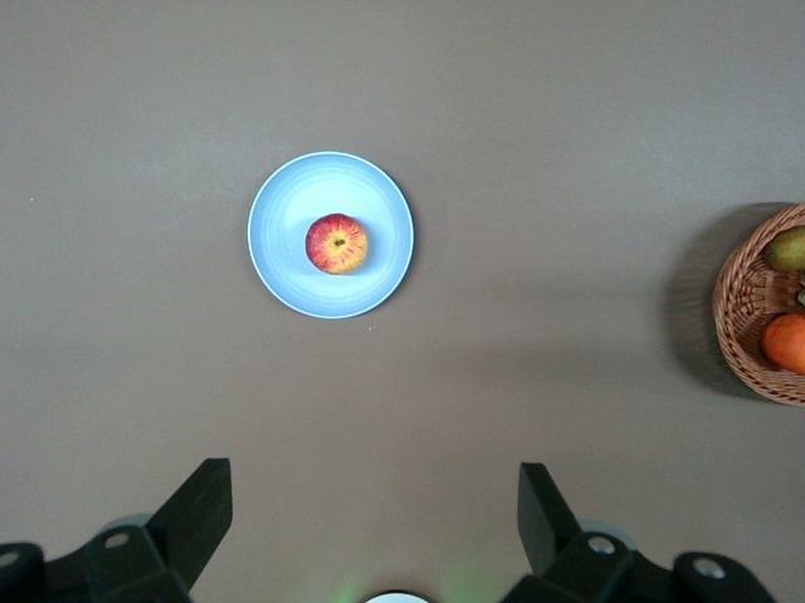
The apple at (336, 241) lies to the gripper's left.
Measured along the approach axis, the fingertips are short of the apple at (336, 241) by 0.391 m.
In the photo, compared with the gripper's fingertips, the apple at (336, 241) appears higher.
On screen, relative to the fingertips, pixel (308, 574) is lower.
